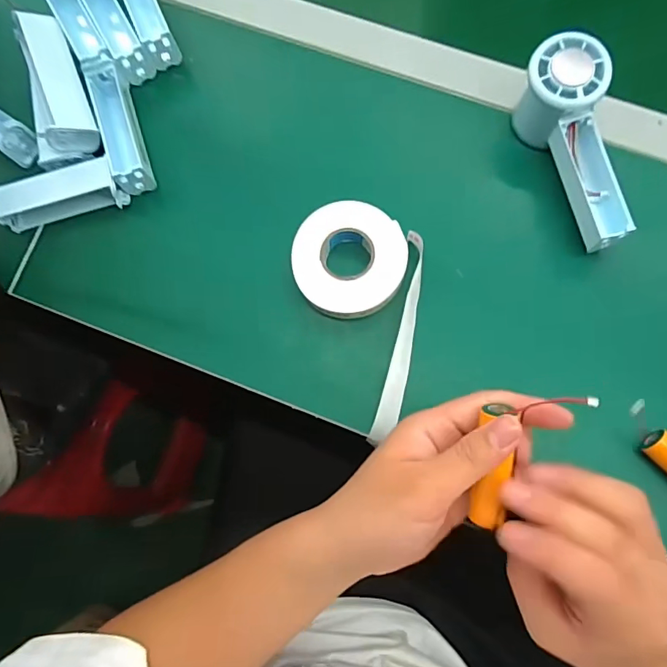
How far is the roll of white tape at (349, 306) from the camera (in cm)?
36.7
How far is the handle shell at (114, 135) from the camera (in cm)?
39.3
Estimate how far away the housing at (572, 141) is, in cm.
36.1
